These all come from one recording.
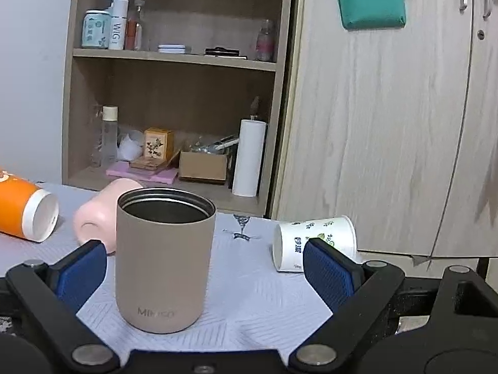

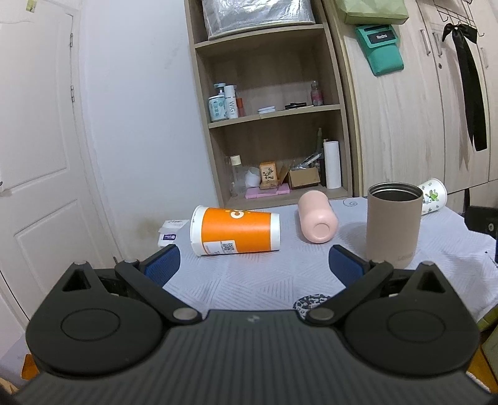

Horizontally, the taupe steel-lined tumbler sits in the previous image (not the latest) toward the left.
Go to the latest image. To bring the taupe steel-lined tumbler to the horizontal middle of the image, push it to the left.
